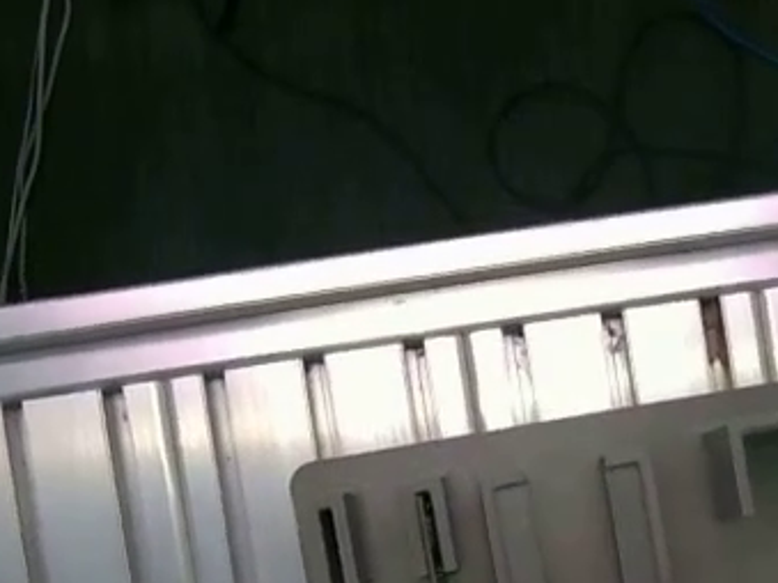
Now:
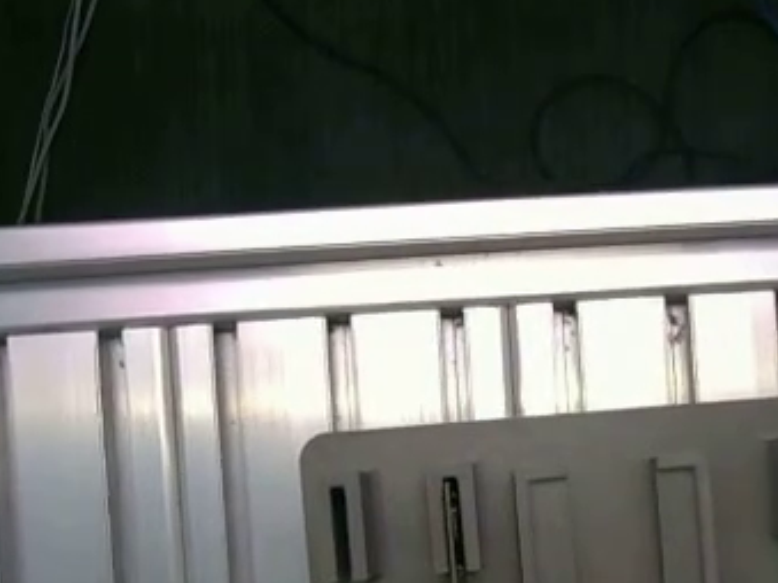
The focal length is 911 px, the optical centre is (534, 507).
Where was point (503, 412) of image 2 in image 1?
[466, 427]
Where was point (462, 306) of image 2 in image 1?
[422, 338]
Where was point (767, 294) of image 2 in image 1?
[692, 302]
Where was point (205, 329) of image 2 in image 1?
[196, 378]
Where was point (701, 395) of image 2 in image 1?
[641, 397]
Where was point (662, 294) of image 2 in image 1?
[598, 311]
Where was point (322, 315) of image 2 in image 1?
[298, 357]
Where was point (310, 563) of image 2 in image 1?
[308, 578]
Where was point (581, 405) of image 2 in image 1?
[536, 414]
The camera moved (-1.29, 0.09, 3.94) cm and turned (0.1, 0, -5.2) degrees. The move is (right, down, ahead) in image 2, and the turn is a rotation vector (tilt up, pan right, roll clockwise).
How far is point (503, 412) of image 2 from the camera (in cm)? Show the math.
In image 1: (466, 427)
Lens distortion: small
Corrected for the turn = (466, 427) rotated by (-0.1, 0, 5.2) degrees = (473, 423)
Parallax in x = 473 - 503 = -30 px
Pixels from centre = 473 - 534 = -61 px
Depth = (focal length × move right - pixels from centre × move ahead) / parallax = (911 × (-1.29) - (-61) × 3.94) / (-30) = (-1175.19 - (-240.34)) / (-30) = -934.85 / (-30) = 31.2 cm
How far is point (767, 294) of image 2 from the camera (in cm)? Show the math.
In image 1: (692, 302)
Lens distortion: small
Corrected for the turn = (692, 302) rotated by (-0.1, 0, 5.2) degrees = (710, 319)
Parallax in x = 710 - 767 = -57 px
Pixels from centre = 710 - 534 = 176 px
Depth = (focal length × move right - pixels from centre × move ahead) / parallax = (911 × (-1.29) - 176 × 3.94) / (-57) = (-1175.19 - 693.44) / (-57) = -1868.63 / (-57) = 32.8 cm
